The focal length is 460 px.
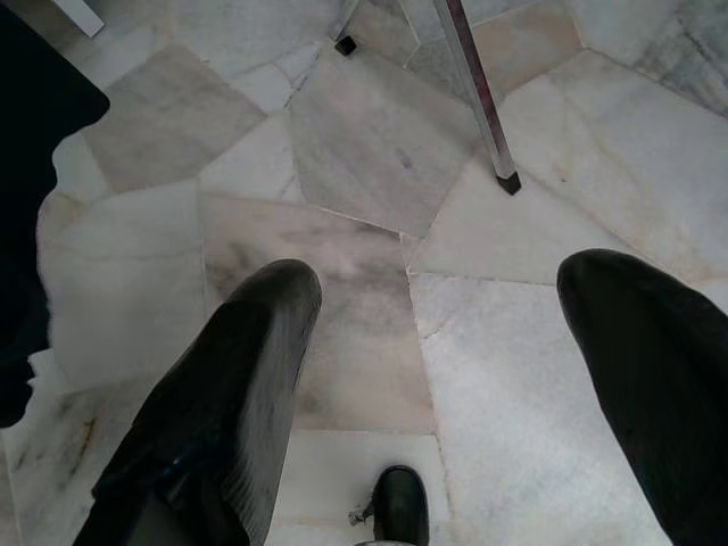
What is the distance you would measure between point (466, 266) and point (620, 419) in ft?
1.981

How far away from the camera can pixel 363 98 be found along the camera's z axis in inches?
29.83

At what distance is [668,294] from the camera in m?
0.073

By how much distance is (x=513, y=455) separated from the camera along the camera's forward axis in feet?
2.019

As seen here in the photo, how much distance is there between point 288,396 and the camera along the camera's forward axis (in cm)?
8.1

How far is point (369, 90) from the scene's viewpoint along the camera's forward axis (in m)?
0.759

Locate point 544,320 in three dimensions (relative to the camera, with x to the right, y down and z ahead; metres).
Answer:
(0.250, 0.072, 0.651)

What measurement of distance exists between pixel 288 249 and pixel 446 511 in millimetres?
432

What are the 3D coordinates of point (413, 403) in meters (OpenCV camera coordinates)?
(0.064, 0.187, 0.641)

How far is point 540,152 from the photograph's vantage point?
70.8 centimetres

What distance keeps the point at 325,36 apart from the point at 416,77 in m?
0.181

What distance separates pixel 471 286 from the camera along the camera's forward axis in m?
0.670

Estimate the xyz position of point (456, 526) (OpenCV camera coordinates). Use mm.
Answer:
(117, 338, 604)

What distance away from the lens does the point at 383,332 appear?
0.667m

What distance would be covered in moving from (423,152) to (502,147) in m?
0.136

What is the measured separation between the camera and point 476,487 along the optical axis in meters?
0.611

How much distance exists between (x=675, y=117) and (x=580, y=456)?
526 millimetres

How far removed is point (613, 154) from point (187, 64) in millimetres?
737
